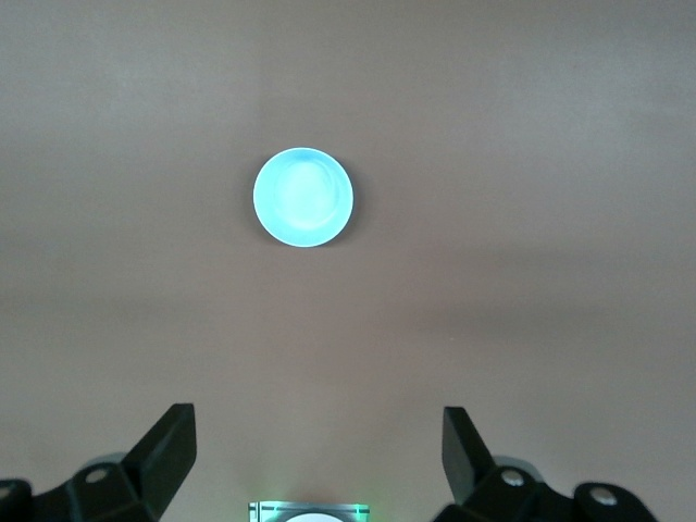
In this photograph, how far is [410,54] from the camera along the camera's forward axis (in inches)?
20.00

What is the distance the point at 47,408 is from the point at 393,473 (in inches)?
21.03

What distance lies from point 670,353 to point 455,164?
16.86 inches

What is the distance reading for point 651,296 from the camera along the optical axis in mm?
588

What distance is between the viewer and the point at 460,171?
1.787 feet

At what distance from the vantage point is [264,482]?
66.1 centimetres

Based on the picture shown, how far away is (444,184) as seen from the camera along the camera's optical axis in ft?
1.800

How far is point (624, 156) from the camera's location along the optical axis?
0.542 m

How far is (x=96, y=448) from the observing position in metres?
0.642

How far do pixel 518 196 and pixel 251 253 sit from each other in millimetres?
363

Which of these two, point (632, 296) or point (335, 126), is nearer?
point (335, 126)

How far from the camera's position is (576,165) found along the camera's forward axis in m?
0.544

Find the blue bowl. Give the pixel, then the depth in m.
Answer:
(305, 197), 0.550 m

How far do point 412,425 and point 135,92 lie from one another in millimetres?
595

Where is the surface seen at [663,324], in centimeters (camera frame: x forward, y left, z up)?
(59.9, -45.0, -8.9)

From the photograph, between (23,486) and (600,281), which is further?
(600,281)

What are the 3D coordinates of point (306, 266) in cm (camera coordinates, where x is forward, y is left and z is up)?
(57.5, 6.1, -0.6)

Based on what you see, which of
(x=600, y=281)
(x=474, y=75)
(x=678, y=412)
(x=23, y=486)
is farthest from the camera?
(x=678, y=412)
